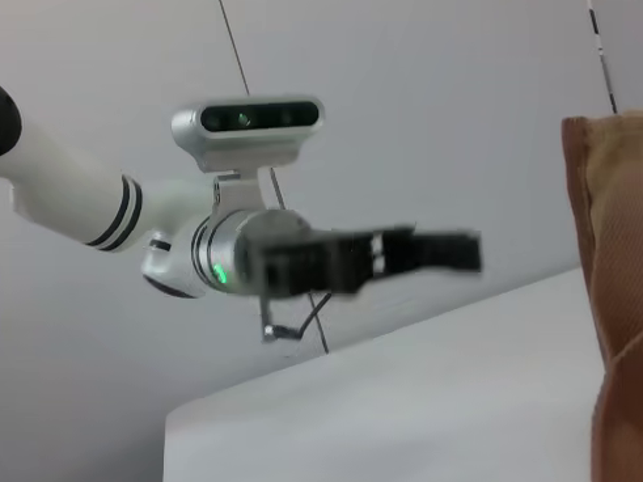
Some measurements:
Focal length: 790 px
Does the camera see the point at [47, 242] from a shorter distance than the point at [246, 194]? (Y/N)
N
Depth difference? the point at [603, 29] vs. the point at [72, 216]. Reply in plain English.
The additional distance from the camera to the point at [603, 29], beyond the point at [72, 216], is 0.411 m.
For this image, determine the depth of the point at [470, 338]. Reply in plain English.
The point at [470, 338] lies at roughly 0.839 m from the camera.
